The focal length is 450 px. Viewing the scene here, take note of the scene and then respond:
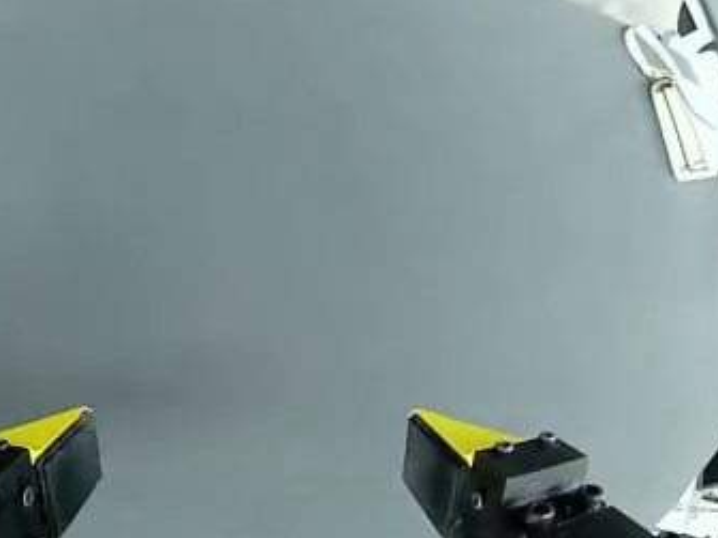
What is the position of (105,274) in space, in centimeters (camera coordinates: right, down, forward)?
(-14.5, 0.3, 23.3)

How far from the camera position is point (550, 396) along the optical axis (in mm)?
367

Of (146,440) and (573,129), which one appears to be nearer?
(146,440)

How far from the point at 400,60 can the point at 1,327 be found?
340mm

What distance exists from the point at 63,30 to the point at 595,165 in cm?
48.9

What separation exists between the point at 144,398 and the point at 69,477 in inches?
6.66

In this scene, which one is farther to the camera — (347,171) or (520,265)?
(520,265)

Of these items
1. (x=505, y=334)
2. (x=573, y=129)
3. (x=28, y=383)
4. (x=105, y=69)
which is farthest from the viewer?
(x=573, y=129)

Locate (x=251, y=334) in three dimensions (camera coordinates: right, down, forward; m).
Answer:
(-0.064, 0.040, 0.266)

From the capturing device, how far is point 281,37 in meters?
0.291

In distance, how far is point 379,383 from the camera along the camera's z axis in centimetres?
29.9

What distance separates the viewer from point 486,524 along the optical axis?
82 millimetres

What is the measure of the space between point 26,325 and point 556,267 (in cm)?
40.7

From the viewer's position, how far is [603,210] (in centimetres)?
41.9

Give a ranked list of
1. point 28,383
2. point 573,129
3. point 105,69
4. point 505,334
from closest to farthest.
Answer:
1. point 28,383
2. point 105,69
3. point 505,334
4. point 573,129

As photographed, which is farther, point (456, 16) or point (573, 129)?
point (573, 129)

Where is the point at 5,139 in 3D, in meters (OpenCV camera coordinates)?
(-0.214, -0.083, 0.209)

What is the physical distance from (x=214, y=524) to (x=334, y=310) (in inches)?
6.31

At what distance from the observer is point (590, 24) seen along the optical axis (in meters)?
0.471

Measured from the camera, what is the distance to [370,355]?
297 mm

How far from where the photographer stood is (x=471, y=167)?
0.346m

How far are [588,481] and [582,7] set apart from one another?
1.812 ft

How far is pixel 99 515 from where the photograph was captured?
0.217 m
